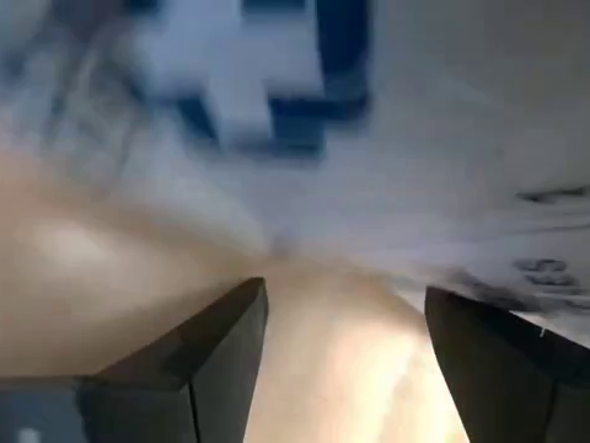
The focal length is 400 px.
> Which is the more faraway one, point (x=534, y=394) or point (x=465, y=357)?
Point (x=465, y=357)
> Find the depth of point (x=81, y=277).
3.3 inches
> What depth does the camera see point (x=196, y=230) at?
3.9 inches
